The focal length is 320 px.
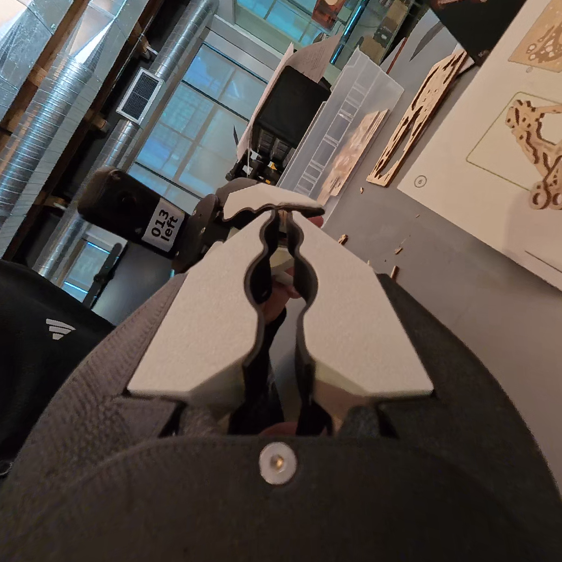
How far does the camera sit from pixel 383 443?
0.183 feet

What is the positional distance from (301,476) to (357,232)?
1.143 ft

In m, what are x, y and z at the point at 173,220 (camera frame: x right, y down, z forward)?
(-0.093, -0.056, 0.274)

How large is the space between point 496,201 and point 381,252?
0.16 m

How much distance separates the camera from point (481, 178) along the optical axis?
5.41 inches

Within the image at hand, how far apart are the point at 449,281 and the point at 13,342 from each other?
0.996 feet

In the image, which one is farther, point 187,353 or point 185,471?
point 187,353

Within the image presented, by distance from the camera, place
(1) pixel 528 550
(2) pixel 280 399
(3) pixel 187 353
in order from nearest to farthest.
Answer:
(1) pixel 528 550 < (3) pixel 187 353 < (2) pixel 280 399

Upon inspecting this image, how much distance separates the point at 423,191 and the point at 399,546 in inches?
5.82

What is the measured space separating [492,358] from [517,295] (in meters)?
0.03

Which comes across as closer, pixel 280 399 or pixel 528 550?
pixel 528 550

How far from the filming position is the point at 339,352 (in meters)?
0.07

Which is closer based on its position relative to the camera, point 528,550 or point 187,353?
point 528,550

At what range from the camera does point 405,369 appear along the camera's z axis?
71 millimetres

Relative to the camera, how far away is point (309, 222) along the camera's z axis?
11.8 cm

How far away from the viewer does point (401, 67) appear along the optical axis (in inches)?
23.20

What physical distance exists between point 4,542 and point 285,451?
0.04 m

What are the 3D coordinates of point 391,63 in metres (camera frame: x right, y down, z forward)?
(0.267, -0.521, 0.691)

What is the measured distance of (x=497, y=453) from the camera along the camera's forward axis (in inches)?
2.30

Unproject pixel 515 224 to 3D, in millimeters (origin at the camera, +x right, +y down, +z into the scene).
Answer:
(99, -25, 131)

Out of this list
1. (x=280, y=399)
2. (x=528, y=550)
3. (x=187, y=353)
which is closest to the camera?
(x=528, y=550)

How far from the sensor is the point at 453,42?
37.7cm

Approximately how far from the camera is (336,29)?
4.49 meters
